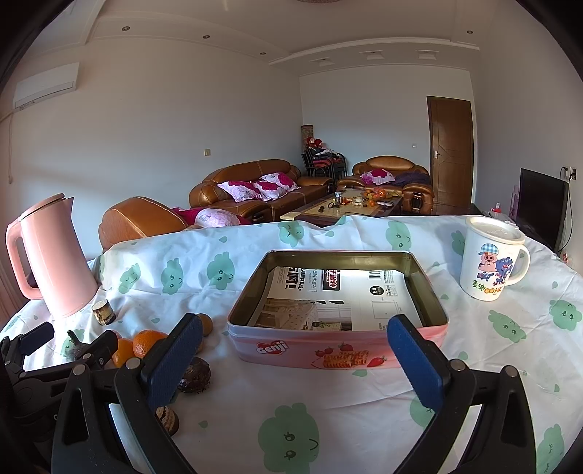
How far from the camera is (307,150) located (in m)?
3.997

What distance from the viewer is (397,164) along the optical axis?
3392mm

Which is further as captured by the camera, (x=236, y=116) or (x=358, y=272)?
(x=236, y=116)

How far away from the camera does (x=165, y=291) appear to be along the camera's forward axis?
0.318 meters

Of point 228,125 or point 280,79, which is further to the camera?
point 280,79

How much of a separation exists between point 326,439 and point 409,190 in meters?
3.377

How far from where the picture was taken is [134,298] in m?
0.293

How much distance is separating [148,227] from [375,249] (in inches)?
45.69

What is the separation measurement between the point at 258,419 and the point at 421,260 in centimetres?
31.3

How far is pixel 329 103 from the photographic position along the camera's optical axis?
3815mm

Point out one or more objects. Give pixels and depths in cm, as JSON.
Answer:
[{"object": "tin", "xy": [336, 310], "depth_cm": 25.4}]

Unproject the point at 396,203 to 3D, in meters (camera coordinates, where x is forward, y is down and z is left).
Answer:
(1.965, -0.456, -0.983)

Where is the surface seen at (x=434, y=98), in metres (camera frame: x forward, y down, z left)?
(2.785, -2.810, -2.596)

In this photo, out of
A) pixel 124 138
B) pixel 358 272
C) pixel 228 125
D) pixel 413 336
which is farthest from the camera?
pixel 228 125

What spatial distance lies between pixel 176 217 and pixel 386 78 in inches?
172.19

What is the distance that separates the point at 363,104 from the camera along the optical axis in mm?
3519

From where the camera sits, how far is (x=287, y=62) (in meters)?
3.061

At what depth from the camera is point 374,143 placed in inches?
147.72
